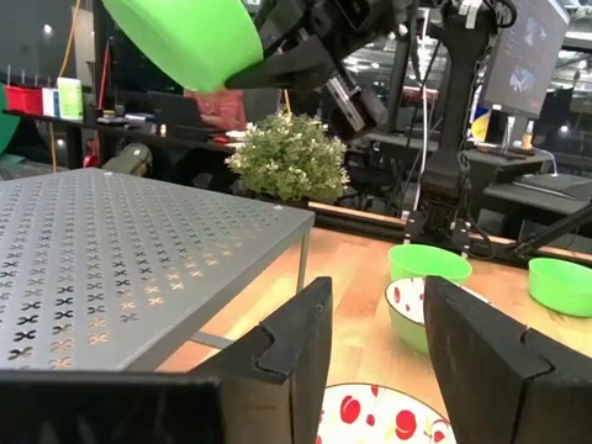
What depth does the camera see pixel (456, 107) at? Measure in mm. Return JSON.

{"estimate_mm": 634}

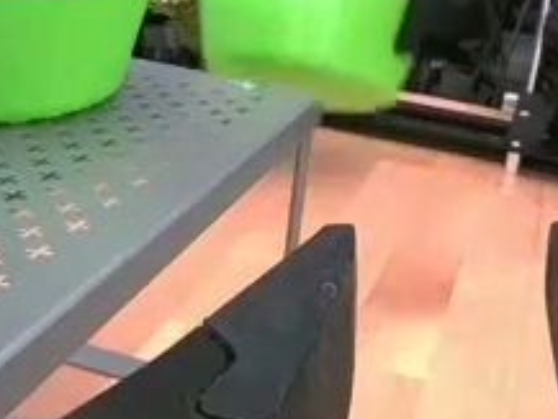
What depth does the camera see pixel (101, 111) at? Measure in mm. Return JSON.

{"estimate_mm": 302}

